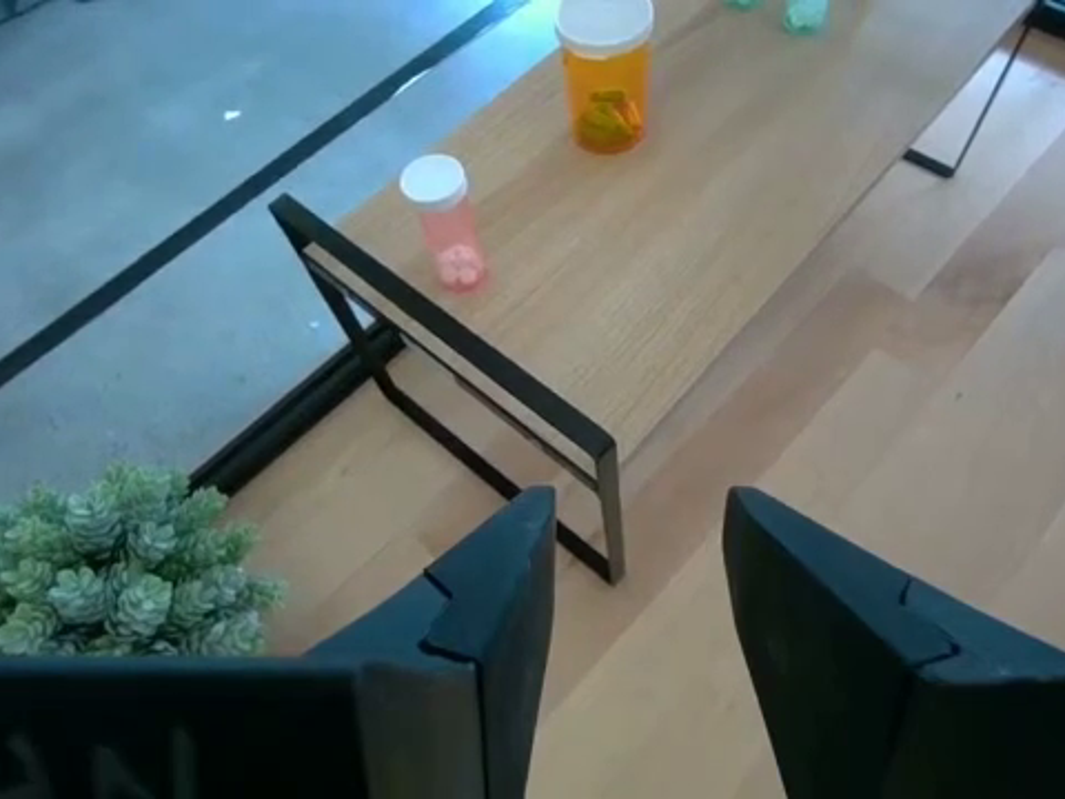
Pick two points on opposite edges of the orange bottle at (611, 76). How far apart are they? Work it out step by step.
True size ≈ 3.8 cm
Endpoints: (564, 76), (646, 76)
Size in pixels = 646 − 564 = 82 px
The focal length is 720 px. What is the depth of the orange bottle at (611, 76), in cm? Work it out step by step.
Distance = focal length × true size / size in pixels = 720 × 3.8 / 82 = 33.4 cm
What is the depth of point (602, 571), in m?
0.410
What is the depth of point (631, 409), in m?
0.299
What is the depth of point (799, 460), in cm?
44.1
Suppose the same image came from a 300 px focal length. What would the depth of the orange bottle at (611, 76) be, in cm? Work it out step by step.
Distance = focal length × true size / size in pixels = 300 × 3.8 / 82 = 13.9 cm
